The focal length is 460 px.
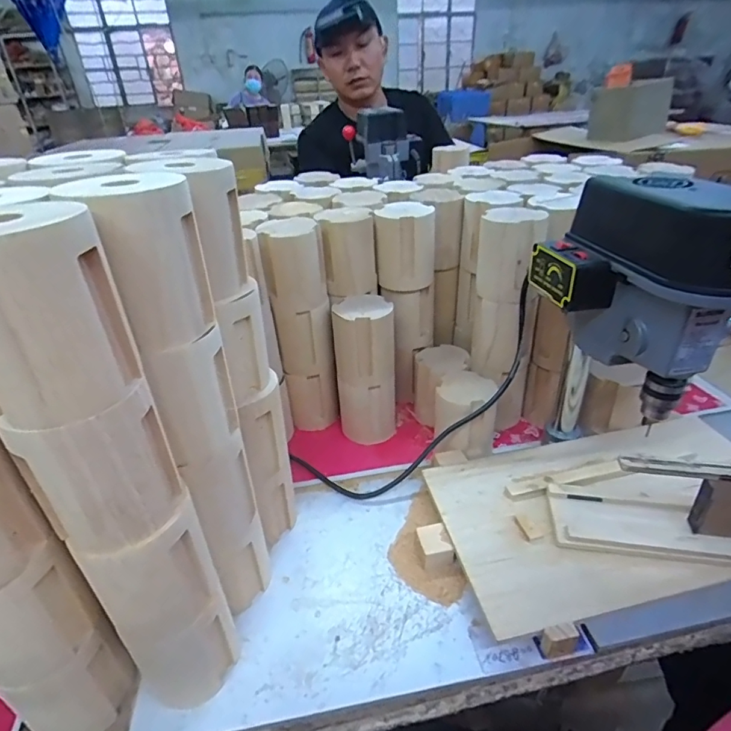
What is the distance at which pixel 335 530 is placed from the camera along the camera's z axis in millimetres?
542

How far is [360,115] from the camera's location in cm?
105.5

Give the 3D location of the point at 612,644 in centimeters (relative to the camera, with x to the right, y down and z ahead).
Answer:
(22.9, 25.9, 43.0)

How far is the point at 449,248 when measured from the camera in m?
0.68

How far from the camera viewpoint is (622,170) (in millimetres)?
751

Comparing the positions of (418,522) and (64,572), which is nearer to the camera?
(64,572)

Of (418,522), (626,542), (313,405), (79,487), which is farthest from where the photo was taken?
(313,405)

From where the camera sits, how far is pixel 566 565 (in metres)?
0.46

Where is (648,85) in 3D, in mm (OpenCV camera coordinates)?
(681, -676, 1118)

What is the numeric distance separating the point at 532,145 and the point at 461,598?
1.33 meters

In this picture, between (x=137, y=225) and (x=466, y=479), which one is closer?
(x=137, y=225)

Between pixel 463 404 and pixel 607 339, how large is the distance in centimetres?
18.2

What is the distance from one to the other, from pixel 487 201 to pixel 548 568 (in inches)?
17.65

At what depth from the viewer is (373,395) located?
624 mm

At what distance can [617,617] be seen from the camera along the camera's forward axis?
425 millimetres

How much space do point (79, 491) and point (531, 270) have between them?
1.439 ft

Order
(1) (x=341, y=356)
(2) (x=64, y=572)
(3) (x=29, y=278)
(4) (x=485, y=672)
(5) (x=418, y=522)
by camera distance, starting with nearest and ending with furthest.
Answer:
(3) (x=29, y=278) → (2) (x=64, y=572) → (4) (x=485, y=672) → (5) (x=418, y=522) → (1) (x=341, y=356)

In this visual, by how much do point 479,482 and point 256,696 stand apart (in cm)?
31.2

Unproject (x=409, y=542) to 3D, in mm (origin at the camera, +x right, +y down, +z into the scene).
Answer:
(49, 198, 518)

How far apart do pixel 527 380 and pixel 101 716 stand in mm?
596

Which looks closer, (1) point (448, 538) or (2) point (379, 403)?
(1) point (448, 538)

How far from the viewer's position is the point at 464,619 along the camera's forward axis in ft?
1.46

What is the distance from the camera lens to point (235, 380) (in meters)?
0.42
